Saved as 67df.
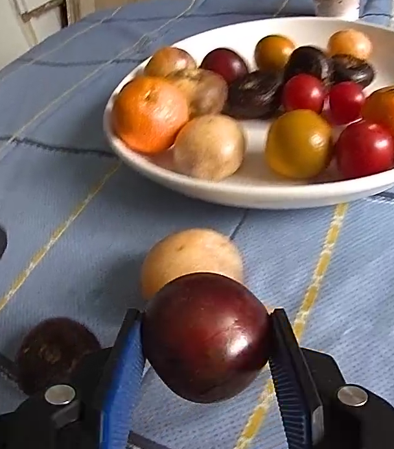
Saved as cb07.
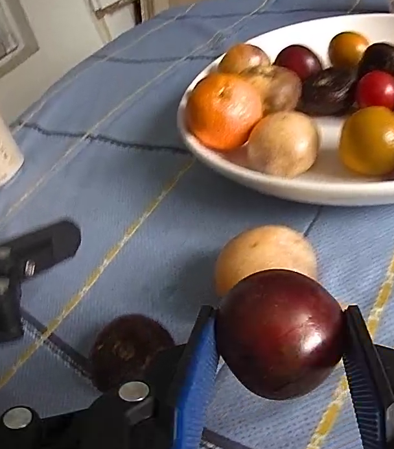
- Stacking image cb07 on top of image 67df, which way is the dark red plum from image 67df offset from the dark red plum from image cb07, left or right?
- left
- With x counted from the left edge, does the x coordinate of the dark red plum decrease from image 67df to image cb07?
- no
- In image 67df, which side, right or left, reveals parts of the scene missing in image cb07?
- right
